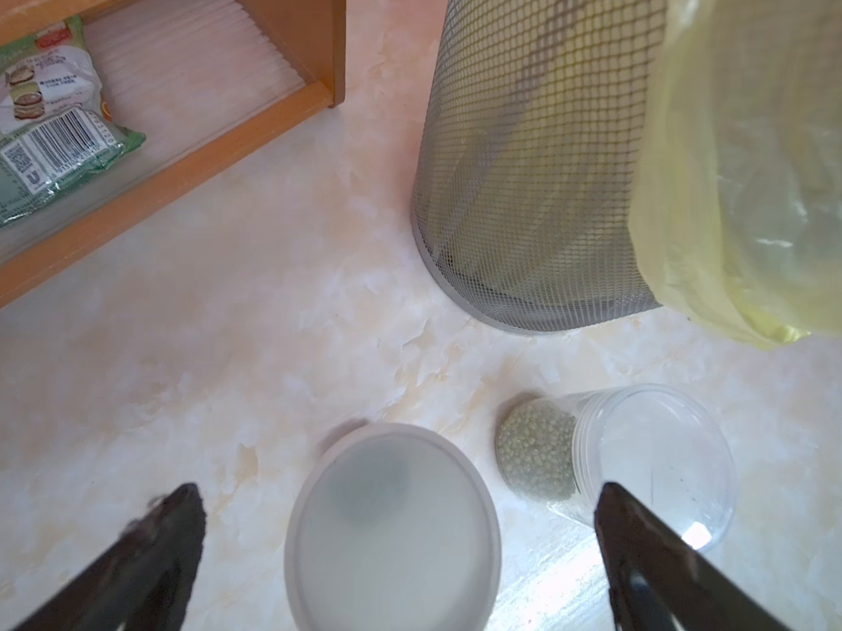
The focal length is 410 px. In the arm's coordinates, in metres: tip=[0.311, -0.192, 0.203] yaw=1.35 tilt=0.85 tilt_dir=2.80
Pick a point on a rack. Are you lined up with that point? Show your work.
Rack: at (216, 53)
Spot straight below the gripper: (362, 462)
Gap right in the picture ≈ -0.134 m
Gap up in the picture ≈ 0.301 m
Picture right, in the arm's axes = (cos(yaw), sin(yaw)) = (cos(1.35), sin(1.35)) = (0.219, 0.976)
Picture up, in the arm's axes = (-sin(yaw), cos(yaw)) = (-0.976, 0.219)
Move = gap right · picture right + gap up · picture up = -0.134 · (0.219, 0.976) + 0.301 · (-0.976, 0.219) = (-0.323, -0.065) m
Target = tip + move = (0.311, -0.192) + (-0.323, -0.065) = (-0.012, -0.257) m
Distance to move = √((-0.323)² + (-0.065)²) = 0.329 m
Lined up (within 0.02 m)? 0.329 ≥ 0.02, so no
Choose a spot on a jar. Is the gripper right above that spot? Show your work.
Jar: at (638, 437)
Spot straight below the gripper: (362, 462)
Gap right in the picture ≈ 0.113 m
Gap up in the picture ≈ 0.014 m
Picture right, in the arm's axes = (cos(yaw), sin(yaw)) = (cos(1.35), sin(1.35)) = (0.219, 0.976)
Picture up, in the arm's axes = (-sin(yaw), cos(yaw)) = (-0.976, 0.219)
Move = gap right · picture right + gap up · picture up = 0.113 · (0.219, 0.976) + 0.014 · (-0.976, 0.219) = (0.011, 0.113) m
Target = tip + move = (0.311, -0.192) + (0.011, 0.113) = (0.322, -0.079) m
Distance to move = √(0.011² + 0.113²) = 0.114 m
Lined up (within 0.02 m)? 0.114 ≥ 0.02, so no
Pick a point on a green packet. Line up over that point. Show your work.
Green packet: at (17, 132)
Spot straight below the gripper: (362, 462)
Gap right in the picture ≈ -0.226 m
Gap up in the picture ≈ 0.183 m
Picture right, in the arm's axes = (cos(yaw), sin(yaw)) = (cos(1.35), sin(1.35)) = (0.219, 0.976)
Picture up, in the arm's axes = (-sin(yaw), cos(yaw)) = (-0.976, 0.219)
Move = gap right · picture right + gap up · picture up = -0.226 · (0.219, 0.976) + 0.183 · (-0.976, 0.219) = (-0.228, -0.180) m
Target = tip + move = (0.311, -0.192) + (-0.228, -0.180) = (0.083, -0.372) m
Distance to move = √((-0.228)² + (-0.180)²) = 0.290 m
Lined up already (within 0.02 m)? 0.290 ≥ 0.02, so no
